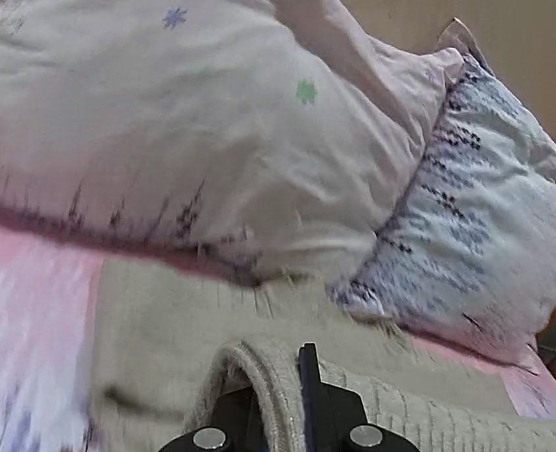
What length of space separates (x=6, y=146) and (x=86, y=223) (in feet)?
0.339

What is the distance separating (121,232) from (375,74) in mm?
292

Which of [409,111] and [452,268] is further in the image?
[452,268]

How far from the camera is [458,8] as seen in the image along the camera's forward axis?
1.534 ft

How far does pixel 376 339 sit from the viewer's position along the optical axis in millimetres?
458

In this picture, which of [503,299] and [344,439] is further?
[503,299]

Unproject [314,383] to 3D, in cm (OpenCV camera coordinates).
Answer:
(0.9, 3.7, 9.2)

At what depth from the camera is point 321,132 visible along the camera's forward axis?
0.367 metres

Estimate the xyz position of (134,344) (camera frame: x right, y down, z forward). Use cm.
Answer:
(-9.8, 8.0, 25.8)

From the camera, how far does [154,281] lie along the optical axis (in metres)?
0.331

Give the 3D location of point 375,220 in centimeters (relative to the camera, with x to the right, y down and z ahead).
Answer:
(11.3, -0.8, 46.6)

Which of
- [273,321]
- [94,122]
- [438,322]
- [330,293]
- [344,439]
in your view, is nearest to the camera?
[344,439]

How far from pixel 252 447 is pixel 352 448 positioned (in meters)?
0.020

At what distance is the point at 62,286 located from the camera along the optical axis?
0.293 m

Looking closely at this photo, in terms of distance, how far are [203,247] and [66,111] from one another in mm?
200

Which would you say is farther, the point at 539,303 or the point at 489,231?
the point at 539,303

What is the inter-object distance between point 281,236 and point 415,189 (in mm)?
212

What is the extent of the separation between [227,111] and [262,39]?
0.245 ft

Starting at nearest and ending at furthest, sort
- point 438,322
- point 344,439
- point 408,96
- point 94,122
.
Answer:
point 344,439 → point 94,122 → point 408,96 → point 438,322

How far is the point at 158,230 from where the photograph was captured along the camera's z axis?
0.366 meters

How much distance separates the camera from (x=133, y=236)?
366mm

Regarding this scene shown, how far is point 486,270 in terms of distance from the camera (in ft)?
1.652

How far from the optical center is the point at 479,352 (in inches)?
22.39
